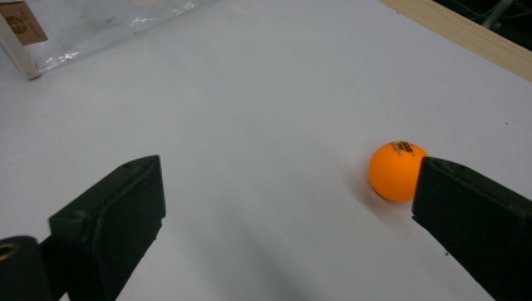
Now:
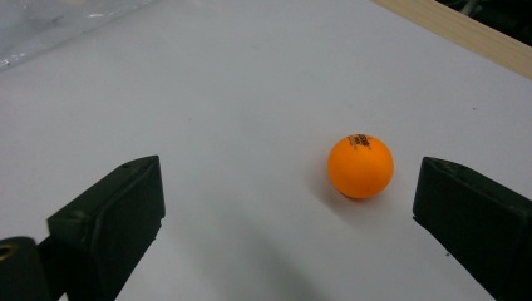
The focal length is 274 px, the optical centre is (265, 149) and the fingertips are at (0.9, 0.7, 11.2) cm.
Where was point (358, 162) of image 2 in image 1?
[400, 167]
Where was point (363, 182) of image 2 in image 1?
[405, 186]
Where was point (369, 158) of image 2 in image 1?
[412, 163]
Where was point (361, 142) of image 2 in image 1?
[405, 148]
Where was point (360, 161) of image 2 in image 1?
[402, 166]
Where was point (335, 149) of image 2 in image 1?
[377, 154]
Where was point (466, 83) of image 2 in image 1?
[498, 98]
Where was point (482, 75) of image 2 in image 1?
[514, 92]
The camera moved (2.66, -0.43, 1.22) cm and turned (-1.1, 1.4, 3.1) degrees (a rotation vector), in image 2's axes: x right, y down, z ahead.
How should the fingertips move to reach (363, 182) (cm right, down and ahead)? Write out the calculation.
In image 1: (405, 186)
Lens distortion: small
Without the rotation = (405, 186) rotated by (1.1, -1.4, -3.1) degrees = (398, 173)
Shift in x = 398 - 363 = 35 px
Pixels from centre = 398 - 265 = 133 px
Depth = (focal length × move right - pixels from centre × move ahead) / shift = (274 × 2.66 - 133 × 1.22) / 35 = (728.84 - 162.26) / 35 = 566.58 / 35 = 16.2 cm
Right of the camera = (x - centre x) × depth / focal length = (363 - 265) × 16.2 / 274 = 5.8 cm
Down from the camera = (y - centre y) × depth / focal length = (182 - 149) × 16.2 / 274 = 2.0 cm
Offset = (right, down, depth) - fingertips = (5.8, 2.0, 16.2) - (0.9, 0.7, 11.2) = (4.9, 1.3, 5.0) cm
Between the fingers? no
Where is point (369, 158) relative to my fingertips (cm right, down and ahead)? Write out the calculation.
In image 1: (412, 163)
Lens distortion: small
Without the rotation = (412, 163) rotated by (1.1, -1.4, -3.1) degrees = (404, 150)
Shift in x = 404 - 369 = 35 px
Pixels from centre = 404 - 265 = 139 px
Depth = (focal length × move right - pixels from centre × move ahead) / shift = (274 × 2.66 - 139 × 1.22) / 35 = (728.84 - 169.58) / 35 = 559.26 / 35 = 16.0 cm
Right of the camera = (x - centre x) × depth / focal length = (369 - 265) × 16.0 / 274 = 6.1 cm
Down from the camera = (y - centre y) × depth / focal length = (158 - 149) × 16.0 / 274 = 0.5 cm
Offset = (right, down, depth) - fingertips = (6.1, 0.5, 16.0) - (0.9, 0.7, 11.2) = (5.2, -0.2, 4.8) cm
Between the fingers? no
